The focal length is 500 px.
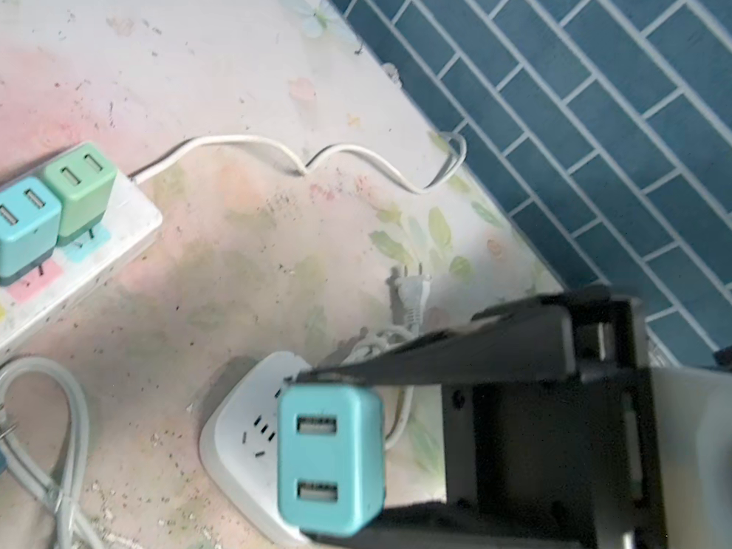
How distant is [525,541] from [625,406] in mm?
50

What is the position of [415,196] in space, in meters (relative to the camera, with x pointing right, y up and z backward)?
(0.046, 0.077, -0.594)

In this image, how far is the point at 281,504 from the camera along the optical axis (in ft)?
0.476

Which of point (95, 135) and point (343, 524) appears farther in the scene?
point (95, 135)

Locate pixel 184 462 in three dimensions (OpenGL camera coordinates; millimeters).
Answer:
(-114, -112, -292)

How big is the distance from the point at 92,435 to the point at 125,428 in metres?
0.020

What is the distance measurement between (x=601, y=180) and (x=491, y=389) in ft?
1.784

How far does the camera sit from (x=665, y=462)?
7.08 inches

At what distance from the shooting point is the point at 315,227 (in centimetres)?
47.2

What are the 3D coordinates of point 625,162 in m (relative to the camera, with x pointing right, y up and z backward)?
(0.270, 0.111, -0.678)

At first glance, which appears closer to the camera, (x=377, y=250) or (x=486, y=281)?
(x=377, y=250)

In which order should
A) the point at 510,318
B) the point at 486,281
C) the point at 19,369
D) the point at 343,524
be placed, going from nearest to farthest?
1. the point at 343,524
2. the point at 510,318
3. the point at 19,369
4. the point at 486,281

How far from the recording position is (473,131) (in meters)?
0.743

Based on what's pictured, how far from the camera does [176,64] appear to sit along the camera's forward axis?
1.520 feet

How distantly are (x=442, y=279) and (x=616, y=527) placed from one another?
38.8 centimetres

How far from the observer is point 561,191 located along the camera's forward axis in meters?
0.718

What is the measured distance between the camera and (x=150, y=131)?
40.4 centimetres

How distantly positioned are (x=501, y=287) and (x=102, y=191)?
1.482ft

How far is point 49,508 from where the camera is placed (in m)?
0.226

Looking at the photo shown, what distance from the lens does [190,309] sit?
13.66 inches

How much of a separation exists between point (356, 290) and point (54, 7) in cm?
36.1

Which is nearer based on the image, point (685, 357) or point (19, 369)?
point (19, 369)

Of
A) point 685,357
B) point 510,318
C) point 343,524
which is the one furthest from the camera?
point 685,357
